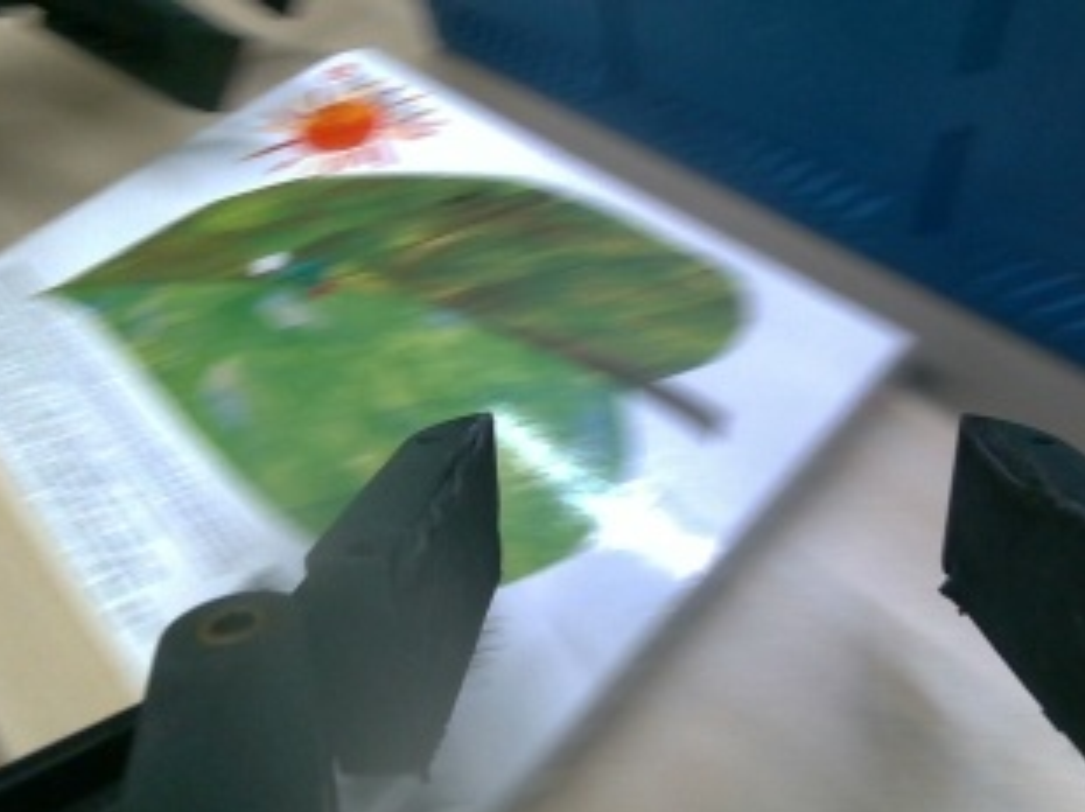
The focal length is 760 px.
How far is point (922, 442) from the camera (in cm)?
14.5
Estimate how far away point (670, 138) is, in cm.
18.4
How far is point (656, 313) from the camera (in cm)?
15.0
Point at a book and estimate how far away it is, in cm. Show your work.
Pixel: (365, 271)
Edge pixels: (116, 665), (568, 154)
Size in the image = √((568 - 116)² + (665 - 154)²) = 682 px
Actual size ≈ 13.6 cm
Depth = focal length · actual size / size in the image = 760 · 13.6 / 682 = 15.2 cm
